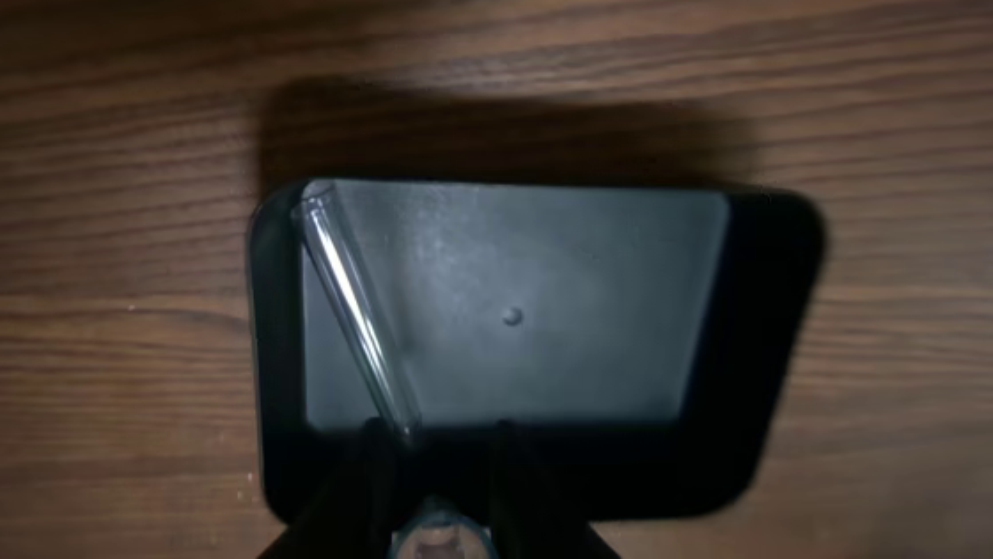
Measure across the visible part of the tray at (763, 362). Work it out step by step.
Actual size ≈ 18.2 cm
Edges: (254, 348), (791, 348)
Size in the image = 791 - 254 = 537 px
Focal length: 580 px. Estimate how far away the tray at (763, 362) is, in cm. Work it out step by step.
Depth = focal length × actual size / size in the image = 580 × 18.2 / 537 = 19.7 cm
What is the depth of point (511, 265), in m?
0.216
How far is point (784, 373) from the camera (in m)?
0.201
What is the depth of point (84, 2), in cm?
17.4
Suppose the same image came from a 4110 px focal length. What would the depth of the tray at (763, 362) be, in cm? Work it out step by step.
Depth = focal length × actual size / size in the image = 4110 × 18.2 / 537 = 139.3 cm
